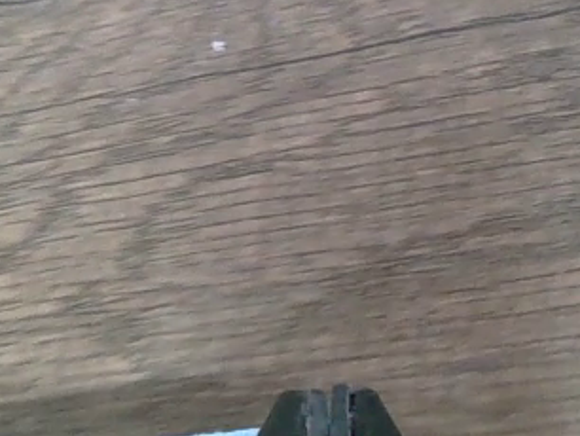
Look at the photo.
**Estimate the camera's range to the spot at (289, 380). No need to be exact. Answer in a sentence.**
The estimated depth of the spot at (289, 380) from the camera is 0.11 metres.

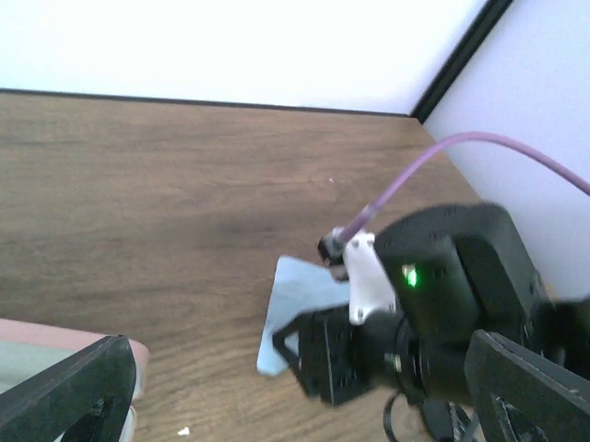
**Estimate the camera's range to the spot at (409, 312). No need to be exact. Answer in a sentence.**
The estimated depth of the spot at (409, 312) from the camera is 0.20 metres.

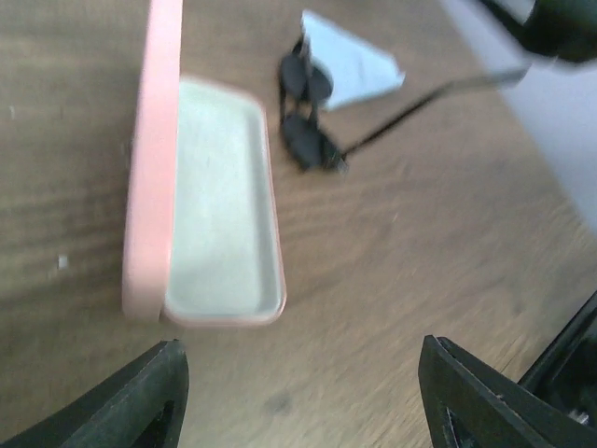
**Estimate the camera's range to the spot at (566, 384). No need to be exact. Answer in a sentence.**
The estimated depth of the spot at (566, 384) from the camera is 0.33 metres.

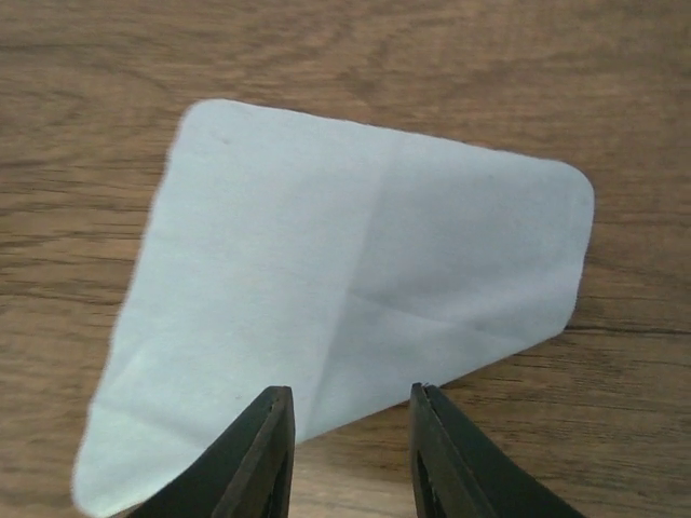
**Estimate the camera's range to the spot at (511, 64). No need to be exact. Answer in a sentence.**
The estimated depth of the spot at (511, 64) from the camera is 0.13 metres.

